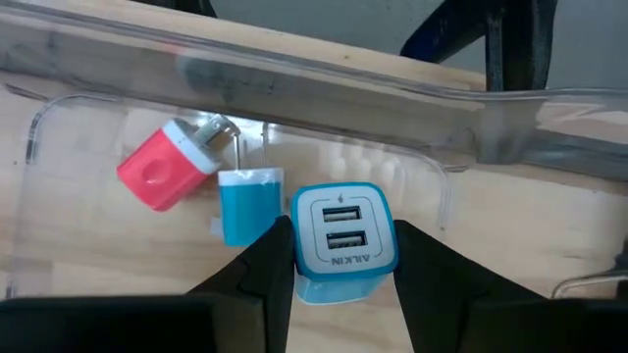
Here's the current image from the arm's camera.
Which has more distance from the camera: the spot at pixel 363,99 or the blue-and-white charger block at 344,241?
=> spot at pixel 363,99
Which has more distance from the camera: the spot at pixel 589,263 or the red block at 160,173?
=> spot at pixel 589,263
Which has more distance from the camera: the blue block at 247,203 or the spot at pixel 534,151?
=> spot at pixel 534,151
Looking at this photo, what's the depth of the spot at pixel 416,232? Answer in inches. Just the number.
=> 3.7
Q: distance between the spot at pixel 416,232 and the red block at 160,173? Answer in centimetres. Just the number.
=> 11.0
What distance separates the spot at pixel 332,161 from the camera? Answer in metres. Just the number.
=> 0.176
